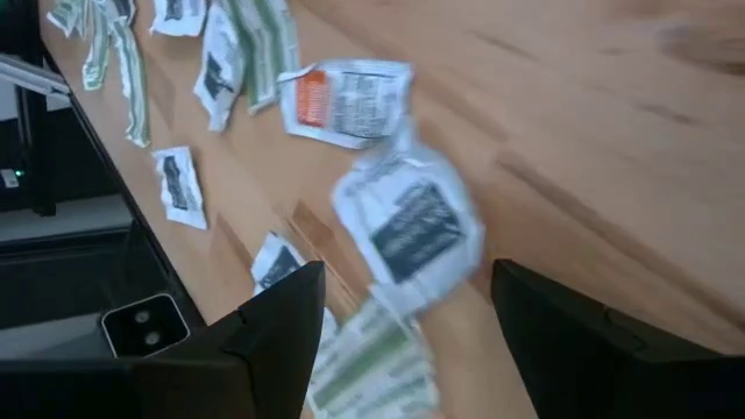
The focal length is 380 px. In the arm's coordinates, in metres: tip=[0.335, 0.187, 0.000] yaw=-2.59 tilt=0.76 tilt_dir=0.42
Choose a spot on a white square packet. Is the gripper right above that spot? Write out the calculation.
White square packet: at (408, 227)
Where the gripper would land: (428, 267)
Gap right in the image ~ -0.008 m
Gap up in the image ~ 0.011 m
Image right, in the arm's axes = (cos(yaw), sin(yaw)) = (cos(-2.59), sin(-2.59)) = (-0.852, -0.524)
Image up, in the arm's axes = (-sin(yaw), cos(yaw)) = (0.524, -0.852)
Move = gap right * image right + gap up * image up = -0.008 * (-0.852, -0.524) + 0.011 * (0.524, -0.852) = (0.013, -0.005) m
New position = tip + move = (0.335, 0.187) + (0.013, -0.005) = (0.348, 0.182) m
Distance to move = sqrt(0.013**2 + (-0.005)**2) = 0.014 m
Lined up (within 0.02 m)? 0.014 < 0.02, so yes
